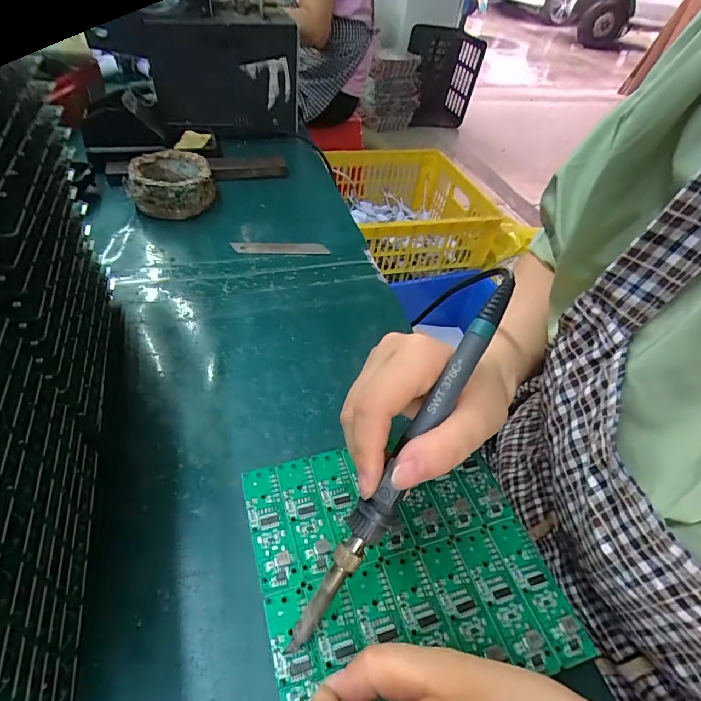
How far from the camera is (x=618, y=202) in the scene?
218 millimetres

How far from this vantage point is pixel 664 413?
0.635 feet

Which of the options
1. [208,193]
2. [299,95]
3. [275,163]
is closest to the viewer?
[208,193]

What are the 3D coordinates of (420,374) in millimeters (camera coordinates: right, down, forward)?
(33, 11, 203)

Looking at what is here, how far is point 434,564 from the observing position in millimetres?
234

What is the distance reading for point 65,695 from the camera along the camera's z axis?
7.31 inches

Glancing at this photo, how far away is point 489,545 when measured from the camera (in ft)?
0.80

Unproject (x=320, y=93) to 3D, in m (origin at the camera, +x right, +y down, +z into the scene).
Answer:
(-0.092, -0.764, 1.240)

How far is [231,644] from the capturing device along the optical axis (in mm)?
210

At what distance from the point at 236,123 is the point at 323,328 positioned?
1.175 ft

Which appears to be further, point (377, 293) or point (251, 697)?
point (377, 293)

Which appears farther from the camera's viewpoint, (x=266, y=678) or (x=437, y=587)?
(x=437, y=587)

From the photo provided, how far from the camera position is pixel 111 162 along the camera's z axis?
0.47 metres

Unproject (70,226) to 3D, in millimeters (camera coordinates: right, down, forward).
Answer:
(-178, -79, 259)

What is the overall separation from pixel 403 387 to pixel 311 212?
343mm

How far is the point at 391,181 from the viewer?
1506 mm

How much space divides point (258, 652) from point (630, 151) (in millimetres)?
295

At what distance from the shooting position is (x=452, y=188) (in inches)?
54.21

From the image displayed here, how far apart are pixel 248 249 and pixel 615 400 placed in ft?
1.11

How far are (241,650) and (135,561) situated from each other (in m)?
0.07

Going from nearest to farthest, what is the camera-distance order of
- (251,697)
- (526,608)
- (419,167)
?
(251,697) < (526,608) < (419,167)

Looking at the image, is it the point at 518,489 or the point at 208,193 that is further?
the point at 208,193

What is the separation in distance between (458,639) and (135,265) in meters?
0.38
